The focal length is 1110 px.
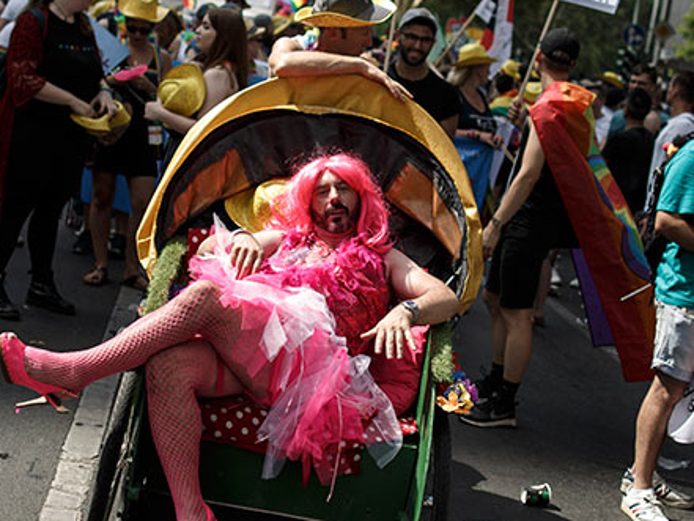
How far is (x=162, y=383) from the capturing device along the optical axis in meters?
3.57

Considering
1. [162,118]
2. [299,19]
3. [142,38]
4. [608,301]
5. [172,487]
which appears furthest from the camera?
[142,38]

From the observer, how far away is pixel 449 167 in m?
4.56

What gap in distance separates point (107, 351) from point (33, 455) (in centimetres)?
141

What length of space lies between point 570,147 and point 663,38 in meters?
20.8

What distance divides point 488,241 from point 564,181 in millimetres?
521

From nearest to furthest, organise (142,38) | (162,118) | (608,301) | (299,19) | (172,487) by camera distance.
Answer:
(172,487) → (299,19) → (608,301) → (162,118) → (142,38)

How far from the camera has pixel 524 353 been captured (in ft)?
20.8

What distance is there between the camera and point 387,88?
186 inches

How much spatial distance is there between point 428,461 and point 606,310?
97.8 inches

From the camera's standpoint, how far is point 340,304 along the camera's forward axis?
409 centimetres

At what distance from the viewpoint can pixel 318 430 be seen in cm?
360

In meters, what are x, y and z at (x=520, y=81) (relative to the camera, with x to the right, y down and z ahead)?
(2.21, -2.29, 14.25)

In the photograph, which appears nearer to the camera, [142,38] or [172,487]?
[172,487]

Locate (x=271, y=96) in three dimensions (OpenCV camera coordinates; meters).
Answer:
(-0.32, -0.69, 4.70)

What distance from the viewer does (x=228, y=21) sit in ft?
23.0

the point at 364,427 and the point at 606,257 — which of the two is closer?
the point at 364,427

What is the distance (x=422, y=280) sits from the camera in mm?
4282

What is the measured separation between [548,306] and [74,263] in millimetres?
4657

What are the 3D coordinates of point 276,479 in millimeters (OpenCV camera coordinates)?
(-235, 724, 3670)

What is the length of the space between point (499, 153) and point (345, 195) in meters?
5.00

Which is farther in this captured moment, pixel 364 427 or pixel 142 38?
pixel 142 38

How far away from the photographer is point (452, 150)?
463 centimetres
